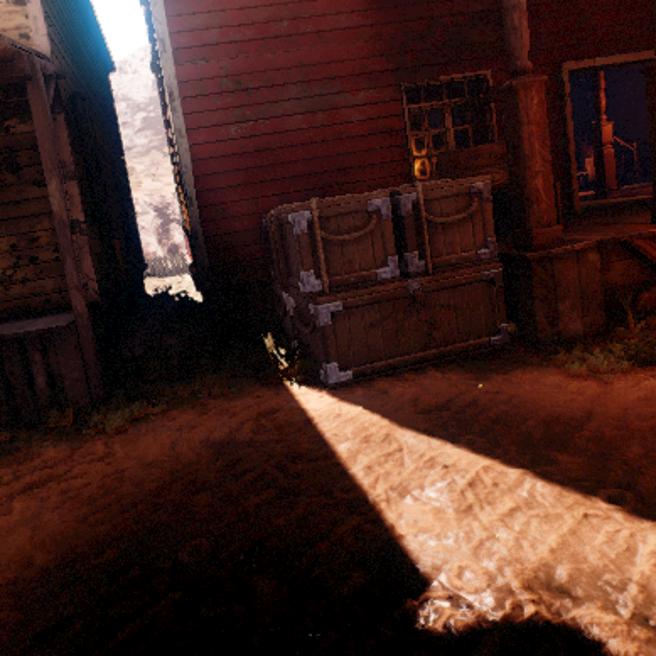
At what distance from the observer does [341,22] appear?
7.47 meters

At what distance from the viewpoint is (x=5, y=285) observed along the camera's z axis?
671 cm

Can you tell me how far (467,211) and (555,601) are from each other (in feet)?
13.0

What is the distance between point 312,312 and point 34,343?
286cm

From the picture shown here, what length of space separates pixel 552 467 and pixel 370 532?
3.97ft

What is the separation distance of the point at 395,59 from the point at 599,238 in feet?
13.2

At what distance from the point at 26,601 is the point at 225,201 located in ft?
18.8

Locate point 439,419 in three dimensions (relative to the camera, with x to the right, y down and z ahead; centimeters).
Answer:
(81, 68, 435)

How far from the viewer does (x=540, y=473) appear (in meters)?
3.41

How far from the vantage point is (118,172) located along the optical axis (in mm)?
13128

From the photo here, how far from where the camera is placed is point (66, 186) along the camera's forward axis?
6688 millimetres

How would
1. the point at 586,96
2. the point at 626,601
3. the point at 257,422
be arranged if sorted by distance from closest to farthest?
1. the point at 626,601
2. the point at 257,422
3. the point at 586,96

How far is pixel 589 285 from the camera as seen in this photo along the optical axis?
5853 millimetres

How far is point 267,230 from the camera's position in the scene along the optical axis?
694 centimetres

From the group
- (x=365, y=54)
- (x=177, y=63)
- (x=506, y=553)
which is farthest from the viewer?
(x=365, y=54)

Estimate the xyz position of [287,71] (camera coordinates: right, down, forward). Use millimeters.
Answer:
(-602, -3629, 7381)

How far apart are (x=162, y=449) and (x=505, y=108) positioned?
4651 millimetres

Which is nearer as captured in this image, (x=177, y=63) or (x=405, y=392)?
(x=405, y=392)

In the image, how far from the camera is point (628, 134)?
20313 mm

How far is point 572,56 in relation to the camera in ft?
27.9

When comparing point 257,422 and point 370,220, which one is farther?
point 370,220

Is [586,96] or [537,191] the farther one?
[586,96]

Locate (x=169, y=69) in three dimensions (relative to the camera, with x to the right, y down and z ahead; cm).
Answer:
(-218, -352, 691)
